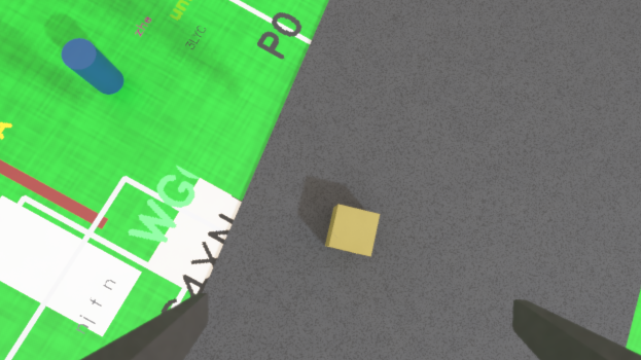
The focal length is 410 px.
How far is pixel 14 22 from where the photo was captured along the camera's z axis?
29.5 cm

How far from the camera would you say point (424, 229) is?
0.294 meters

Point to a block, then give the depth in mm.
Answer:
(352, 229), 262 mm

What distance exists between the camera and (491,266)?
0.963 ft

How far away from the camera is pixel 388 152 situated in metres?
0.300

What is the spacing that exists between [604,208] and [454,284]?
130 millimetres

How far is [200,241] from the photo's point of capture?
0.930 feet

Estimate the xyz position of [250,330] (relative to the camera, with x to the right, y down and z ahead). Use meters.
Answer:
(-0.046, 0.100, 0.275)

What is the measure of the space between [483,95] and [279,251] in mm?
191

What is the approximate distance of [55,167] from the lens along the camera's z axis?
0.929 ft

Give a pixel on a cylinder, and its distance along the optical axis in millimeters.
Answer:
(92,66), 253 millimeters

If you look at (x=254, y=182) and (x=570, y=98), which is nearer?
(x=254, y=182)

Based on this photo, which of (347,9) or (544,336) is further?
(347,9)

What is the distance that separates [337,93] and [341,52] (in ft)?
0.102

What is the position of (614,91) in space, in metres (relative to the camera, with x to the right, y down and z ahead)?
(0.229, -0.069, 0.321)

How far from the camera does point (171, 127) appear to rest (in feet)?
0.961

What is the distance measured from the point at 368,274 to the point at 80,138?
220 millimetres

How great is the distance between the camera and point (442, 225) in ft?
0.968
